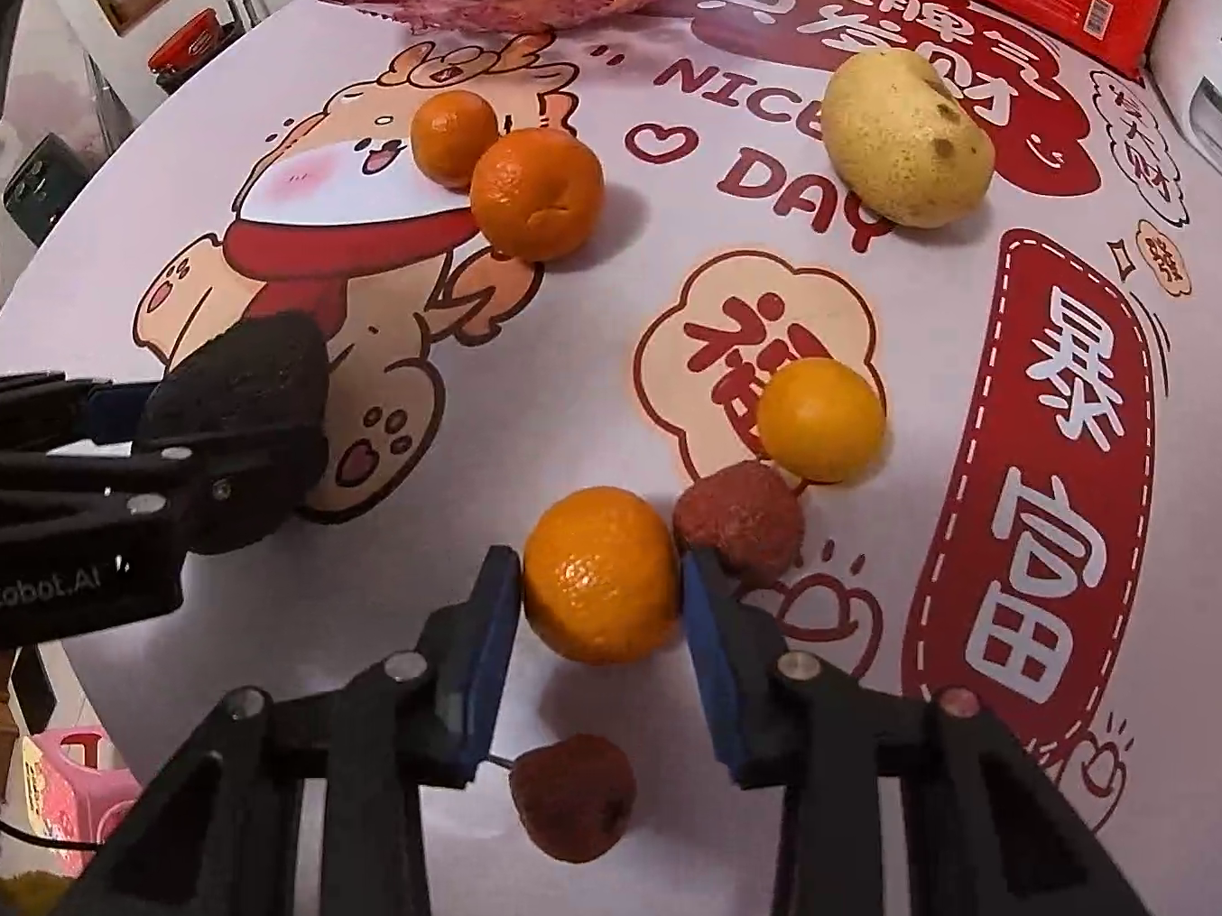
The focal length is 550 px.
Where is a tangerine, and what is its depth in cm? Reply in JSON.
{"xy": [600, 573], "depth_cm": 10.8}
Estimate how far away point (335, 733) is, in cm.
6.1
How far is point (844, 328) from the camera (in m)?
0.168
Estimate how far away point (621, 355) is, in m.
0.171
